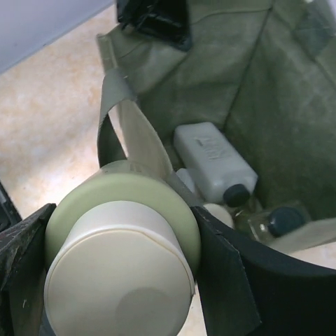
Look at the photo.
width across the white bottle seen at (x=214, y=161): 8.3 cm.
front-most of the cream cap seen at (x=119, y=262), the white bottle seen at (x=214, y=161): The cream cap.
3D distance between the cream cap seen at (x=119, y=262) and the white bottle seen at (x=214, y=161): 35.6 cm.
